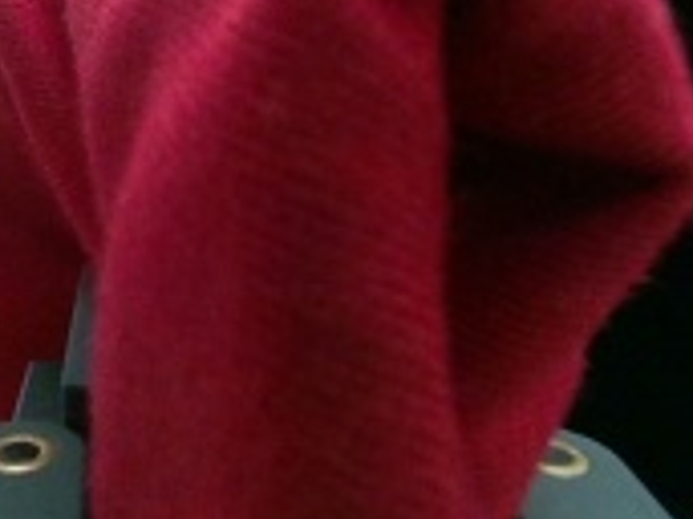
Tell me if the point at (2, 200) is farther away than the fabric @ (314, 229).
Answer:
yes
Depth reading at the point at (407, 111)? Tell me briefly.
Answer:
From where the picture was taken, the point at (407, 111) is about 2.1 in away.
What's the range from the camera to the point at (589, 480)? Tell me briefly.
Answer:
The point at (589, 480) is at a depth of 3.2 in.
